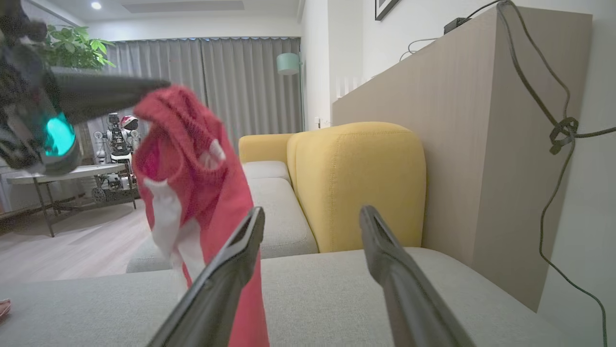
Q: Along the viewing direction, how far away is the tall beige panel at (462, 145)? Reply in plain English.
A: Seen from the camera, the tall beige panel at (462, 145) lies at a depth of 0.541m.
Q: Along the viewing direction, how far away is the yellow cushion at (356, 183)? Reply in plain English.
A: Seen from the camera, the yellow cushion at (356, 183) lies at a depth of 0.627m.
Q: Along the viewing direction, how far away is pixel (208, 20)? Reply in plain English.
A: Seen from the camera, pixel (208, 20) lies at a depth of 3.175m.
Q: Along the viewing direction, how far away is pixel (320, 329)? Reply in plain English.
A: Seen from the camera, pixel (320, 329) lies at a depth of 0.331m.
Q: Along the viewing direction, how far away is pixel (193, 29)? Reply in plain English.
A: Seen from the camera, pixel (193, 29) lies at a depth of 3.182m.
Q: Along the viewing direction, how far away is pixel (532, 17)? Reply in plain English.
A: Seen from the camera, pixel (532, 17) lies at a depth of 0.439m.
